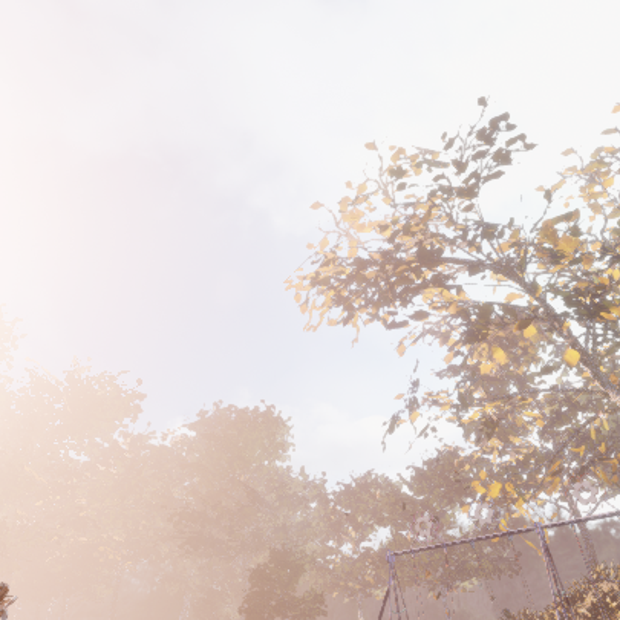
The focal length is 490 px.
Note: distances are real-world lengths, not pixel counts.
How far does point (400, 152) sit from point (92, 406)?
5546 centimetres

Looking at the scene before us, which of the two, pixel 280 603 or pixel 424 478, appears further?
pixel 424 478

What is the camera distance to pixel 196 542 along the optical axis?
4954cm

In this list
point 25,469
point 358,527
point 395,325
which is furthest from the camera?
point 358,527

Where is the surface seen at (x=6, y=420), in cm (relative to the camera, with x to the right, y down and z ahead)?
(-3645, 1338, 5987)

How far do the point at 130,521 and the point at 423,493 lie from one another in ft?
123

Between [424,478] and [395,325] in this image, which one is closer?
[395,325]

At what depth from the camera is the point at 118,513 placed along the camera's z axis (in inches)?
2391

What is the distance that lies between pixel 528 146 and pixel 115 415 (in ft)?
214

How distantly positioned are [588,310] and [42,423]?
65.2 meters

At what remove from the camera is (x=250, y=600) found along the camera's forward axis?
40.5m

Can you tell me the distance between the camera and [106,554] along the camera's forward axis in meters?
71.1

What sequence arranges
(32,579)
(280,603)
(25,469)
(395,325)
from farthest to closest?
(32,579) > (25,469) > (280,603) > (395,325)

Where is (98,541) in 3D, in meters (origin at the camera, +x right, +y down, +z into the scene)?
(-30.42, 33.53, 71.49)

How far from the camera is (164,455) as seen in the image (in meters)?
78.4

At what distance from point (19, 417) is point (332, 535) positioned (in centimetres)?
3994

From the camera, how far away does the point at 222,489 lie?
202ft

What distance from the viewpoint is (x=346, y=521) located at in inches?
2434

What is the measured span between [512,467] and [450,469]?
802 centimetres

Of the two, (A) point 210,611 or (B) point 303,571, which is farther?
(A) point 210,611

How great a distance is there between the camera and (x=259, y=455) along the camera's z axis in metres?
58.0

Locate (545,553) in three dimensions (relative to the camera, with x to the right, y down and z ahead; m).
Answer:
(7.60, 7.85, 15.59)

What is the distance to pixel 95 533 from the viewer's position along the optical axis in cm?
6226
